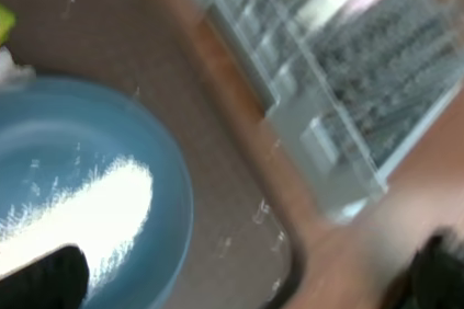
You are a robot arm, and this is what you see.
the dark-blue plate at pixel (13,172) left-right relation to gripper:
Left
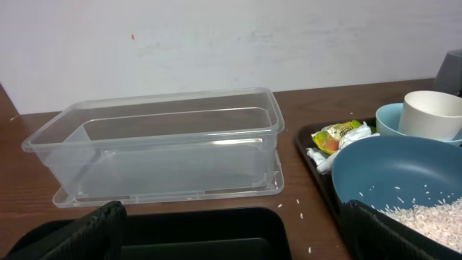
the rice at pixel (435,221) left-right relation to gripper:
Right
